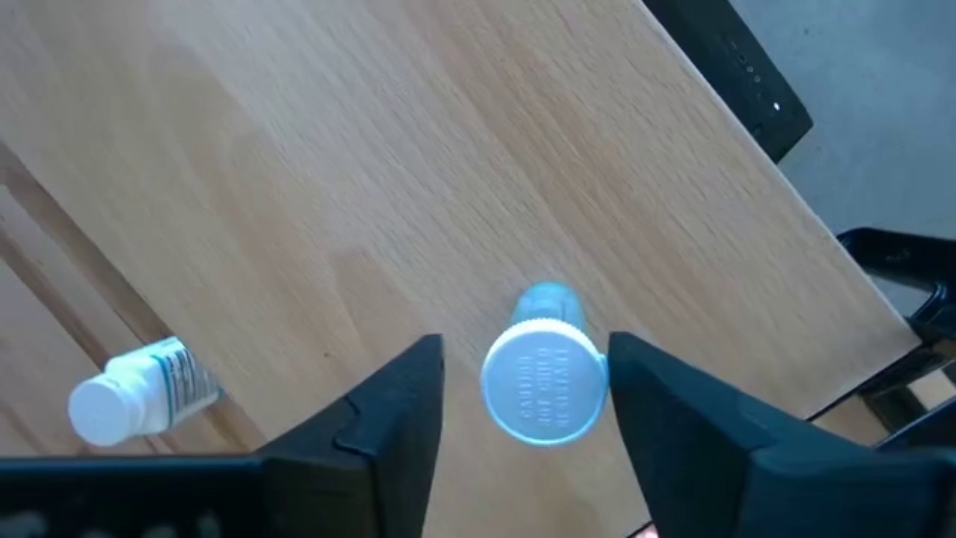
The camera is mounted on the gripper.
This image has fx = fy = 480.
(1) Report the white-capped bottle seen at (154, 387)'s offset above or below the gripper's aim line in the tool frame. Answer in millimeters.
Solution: Down 110 mm
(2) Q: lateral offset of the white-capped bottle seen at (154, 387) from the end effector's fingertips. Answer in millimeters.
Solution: Left 210 mm
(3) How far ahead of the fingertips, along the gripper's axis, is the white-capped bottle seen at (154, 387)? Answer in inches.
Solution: 5.8 in
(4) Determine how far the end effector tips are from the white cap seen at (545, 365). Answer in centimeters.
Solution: 1.0 cm
